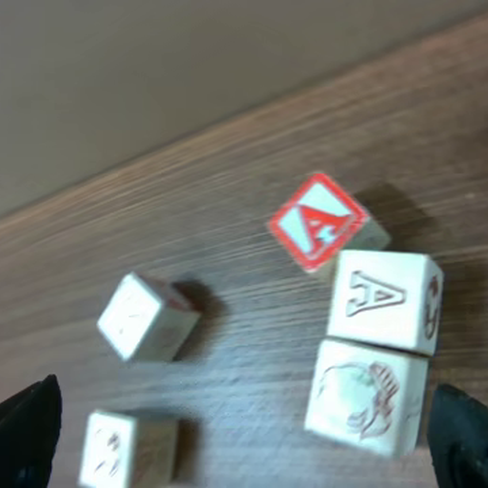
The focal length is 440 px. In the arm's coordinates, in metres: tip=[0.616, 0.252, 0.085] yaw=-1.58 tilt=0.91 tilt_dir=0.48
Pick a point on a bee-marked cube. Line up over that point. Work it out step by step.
Bee-marked cube: pixel (363, 414)
Where the gripper would land: (335, 403)
Error right in the image ≈ 0.009 m
Error up in the image ≈ -0.003 m
Image right, in the arm's axes = (cos(yaw), sin(yaw)) = (cos(-1.58), sin(-1.58)) = (-0.009, -1.000)
Image up, in the arm's axes = (-sin(yaw), cos(yaw)) = (1.000, -0.009)
Move = error right × image right + error up × image up = 0.009 × (-0.009, -1.000) + (-0.003) × (1.000, -0.009) = (-0.003, -0.009) m
Goal = tip + move = (0.616, 0.252) + (-0.003, -0.009) = (0.613, 0.243) m
Length of the move = √((-0.003)² + (-0.009)²) = 0.009 m
Lined up already (within 0.02 m)? 0.009 < 0.02, so yes
